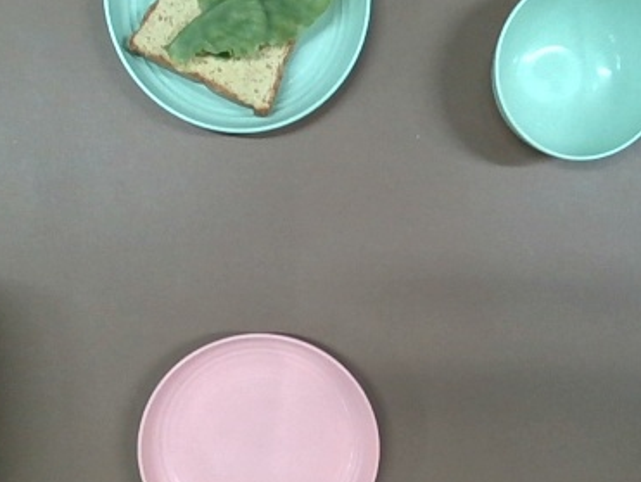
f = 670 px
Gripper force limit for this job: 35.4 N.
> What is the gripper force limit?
35.4 N
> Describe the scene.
A plain grey-brown surface holds a few pieces of tableware, seen from above. A turquoise plate at the top has bread with green leaves on it, and a turquoise bowl sits at the upper right. An empty pink plate is at the bottom.
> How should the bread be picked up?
Grip it gently and keep it level so it isn't crushed and the leaves don't slide off.
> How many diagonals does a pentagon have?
Five
> How far does the pink plate at 256,450 lie from the point of view of this shot (metres)? Just the number.
0.557
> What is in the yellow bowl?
The bowl is turquoise, not yellow, and it looks empty.
